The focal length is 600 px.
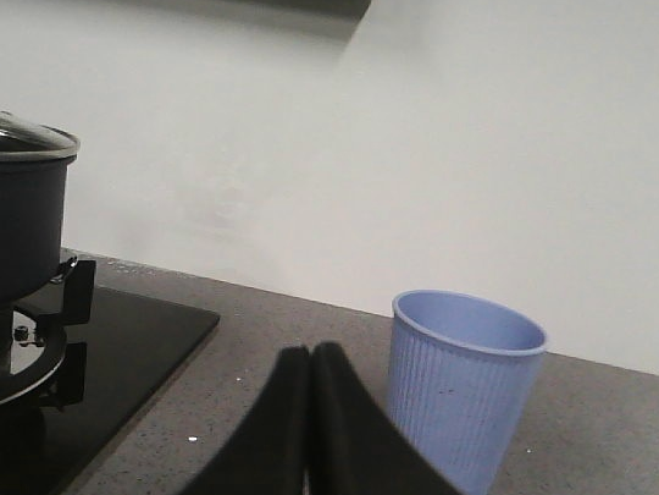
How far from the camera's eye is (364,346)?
0.535 meters

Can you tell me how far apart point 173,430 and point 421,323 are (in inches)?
6.35

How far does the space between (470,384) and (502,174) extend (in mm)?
314

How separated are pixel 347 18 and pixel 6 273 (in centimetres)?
36.6

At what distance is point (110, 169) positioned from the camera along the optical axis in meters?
0.611

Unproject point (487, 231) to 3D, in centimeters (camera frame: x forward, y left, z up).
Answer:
(57.7, -15.0, 1.5)

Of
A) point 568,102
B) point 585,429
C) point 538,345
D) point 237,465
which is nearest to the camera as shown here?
point 237,465

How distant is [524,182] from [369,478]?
0.528 m

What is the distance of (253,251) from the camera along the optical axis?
2.017 feet

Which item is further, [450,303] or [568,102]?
[568,102]

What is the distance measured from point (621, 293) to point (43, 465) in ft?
1.642

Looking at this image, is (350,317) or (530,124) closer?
(530,124)

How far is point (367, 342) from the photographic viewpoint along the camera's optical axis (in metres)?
0.542

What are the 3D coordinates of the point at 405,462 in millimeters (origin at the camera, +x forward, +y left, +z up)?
(75, -9, -26)

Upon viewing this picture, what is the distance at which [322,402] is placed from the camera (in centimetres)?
8.9

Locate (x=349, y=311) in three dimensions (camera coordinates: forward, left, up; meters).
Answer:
(0.609, -0.020, -0.064)

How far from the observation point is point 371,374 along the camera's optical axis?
19.23 inches

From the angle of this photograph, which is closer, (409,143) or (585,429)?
(585,429)

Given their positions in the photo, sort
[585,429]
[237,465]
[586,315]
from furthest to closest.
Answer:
[586,315] > [585,429] > [237,465]

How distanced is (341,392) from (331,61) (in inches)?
19.86

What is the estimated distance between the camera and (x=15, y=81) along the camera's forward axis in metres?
0.600

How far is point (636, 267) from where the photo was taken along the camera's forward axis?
0.567 meters

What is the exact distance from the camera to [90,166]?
613 mm
